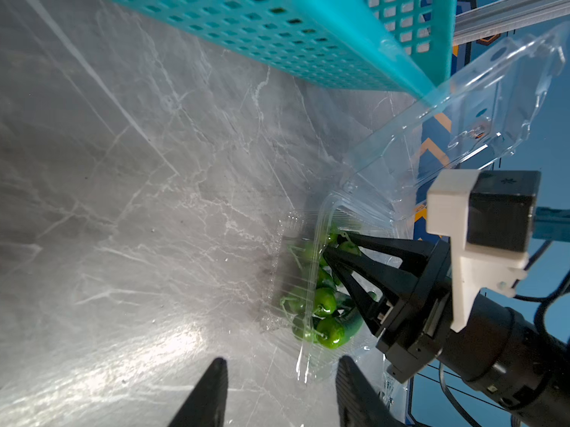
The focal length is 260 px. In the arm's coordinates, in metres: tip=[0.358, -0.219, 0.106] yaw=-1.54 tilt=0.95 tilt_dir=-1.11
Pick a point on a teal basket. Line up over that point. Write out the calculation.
Teal basket: pixel (375, 45)
Where the gripper would land: (165, 306)
Offset right in the image ≈ 0.065 m
Offset up in the image ≈ 0.129 m
Image right, in the arm's axes = (cos(yaw), sin(yaw)) = (cos(-1.54), sin(-1.54)) = (0.031, -1.000)
Image up, in the arm's axes = (-sin(yaw), cos(yaw)) = (1.000, 0.031)
Move = offset right × image right + offset up × image up = 0.065 × (0.031, -1.000) + 0.129 × (1.000, 0.031) = (0.131, -0.061) m
New position = tip + move = (0.358, -0.219) + (0.131, -0.061) = (0.489, -0.280) m
Length of the move = √(0.131² + (-0.061)²) = 0.145 m
Lined up before the move (within 0.02 m)? 0.145 ≥ 0.02, so no
